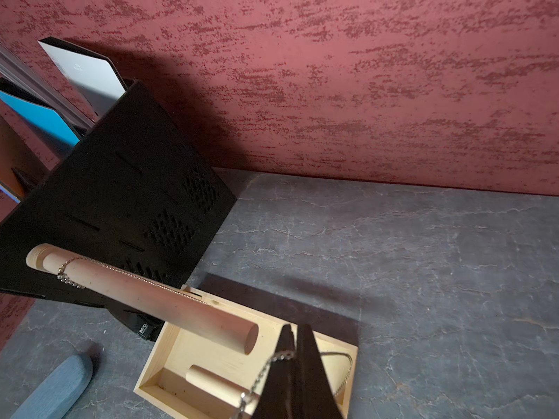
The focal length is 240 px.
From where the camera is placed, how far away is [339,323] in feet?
1.163

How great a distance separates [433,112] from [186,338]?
0.499 metres

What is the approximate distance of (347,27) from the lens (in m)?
0.248

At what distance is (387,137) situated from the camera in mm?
356

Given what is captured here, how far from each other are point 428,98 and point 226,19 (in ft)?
0.875

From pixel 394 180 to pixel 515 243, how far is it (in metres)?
0.199

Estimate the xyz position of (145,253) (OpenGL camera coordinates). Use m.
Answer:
(-0.205, -0.062, -0.378)

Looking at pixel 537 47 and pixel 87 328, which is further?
pixel 87 328

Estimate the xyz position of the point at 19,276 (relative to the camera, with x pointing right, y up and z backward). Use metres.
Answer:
(-0.264, -0.063, -0.260)

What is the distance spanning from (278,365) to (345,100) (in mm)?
329

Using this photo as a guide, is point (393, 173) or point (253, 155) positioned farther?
point (253, 155)

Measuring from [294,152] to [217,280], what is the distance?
0.272 m

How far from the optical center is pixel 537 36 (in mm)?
199

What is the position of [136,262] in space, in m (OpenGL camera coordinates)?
(-0.213, -0.073, -0.369)

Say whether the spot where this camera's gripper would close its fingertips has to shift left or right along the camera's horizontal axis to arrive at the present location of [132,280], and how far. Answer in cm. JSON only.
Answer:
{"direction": "left", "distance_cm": 12.3}

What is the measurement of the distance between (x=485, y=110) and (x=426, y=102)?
0.069 m

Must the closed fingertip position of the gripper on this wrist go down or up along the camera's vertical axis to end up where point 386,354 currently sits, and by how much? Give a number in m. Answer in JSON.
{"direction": "down", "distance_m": 0.138}

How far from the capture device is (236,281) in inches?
17.26

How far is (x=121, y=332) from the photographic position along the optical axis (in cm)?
46.4

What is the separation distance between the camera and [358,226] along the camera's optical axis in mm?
414

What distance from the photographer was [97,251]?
0.318m

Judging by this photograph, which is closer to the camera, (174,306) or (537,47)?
(174,306)

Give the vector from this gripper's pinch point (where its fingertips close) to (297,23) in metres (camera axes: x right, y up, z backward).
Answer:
(0.014, 0.246, -0.166)

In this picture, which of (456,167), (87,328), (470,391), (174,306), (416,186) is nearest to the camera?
(174,306)

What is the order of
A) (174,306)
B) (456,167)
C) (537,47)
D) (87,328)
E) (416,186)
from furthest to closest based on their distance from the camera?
(87,328) → (416,186) → (456,167) → (537,47) → (174,306)

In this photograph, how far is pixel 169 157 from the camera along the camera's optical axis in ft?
1.195

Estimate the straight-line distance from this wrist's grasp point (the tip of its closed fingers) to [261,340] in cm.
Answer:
31.6
